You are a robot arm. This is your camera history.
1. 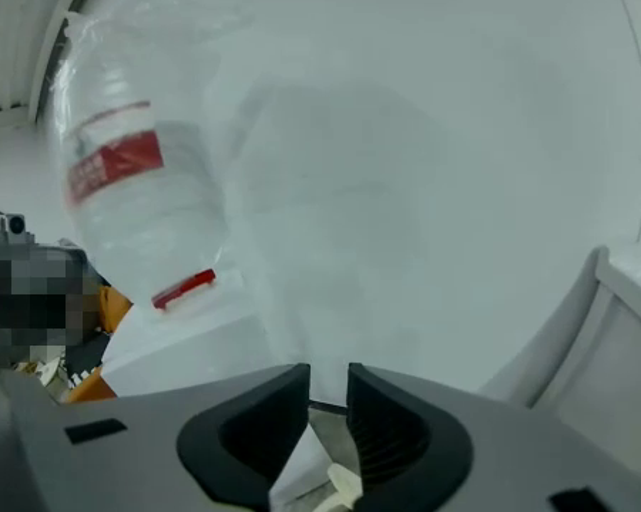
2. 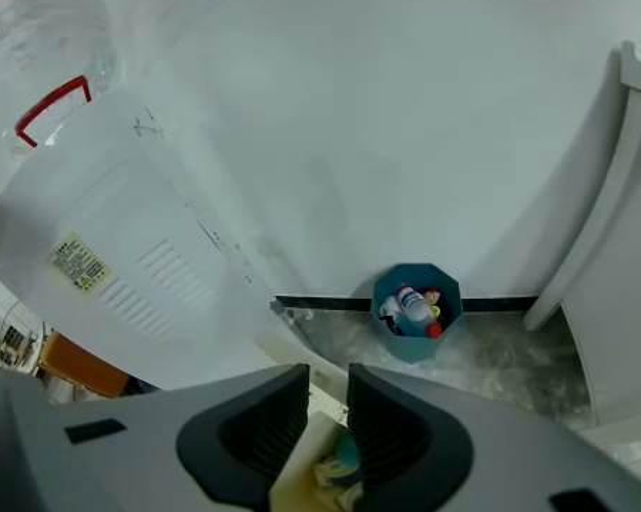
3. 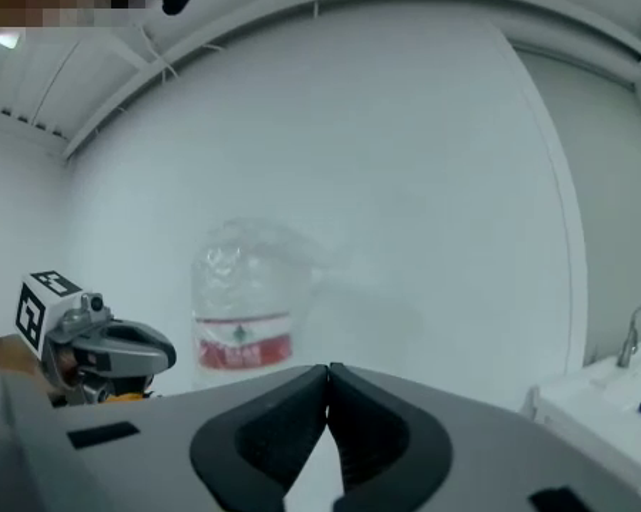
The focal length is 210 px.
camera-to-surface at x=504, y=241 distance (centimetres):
61.7
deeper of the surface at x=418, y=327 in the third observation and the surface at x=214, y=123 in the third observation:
surface at x=214, y=123 in the third observation
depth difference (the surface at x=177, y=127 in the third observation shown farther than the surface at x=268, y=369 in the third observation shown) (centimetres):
66.7
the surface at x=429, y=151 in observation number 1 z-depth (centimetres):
37.7
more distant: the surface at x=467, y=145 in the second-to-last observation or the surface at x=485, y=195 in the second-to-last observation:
surface at x=485, y=195 in the second-to-last observation
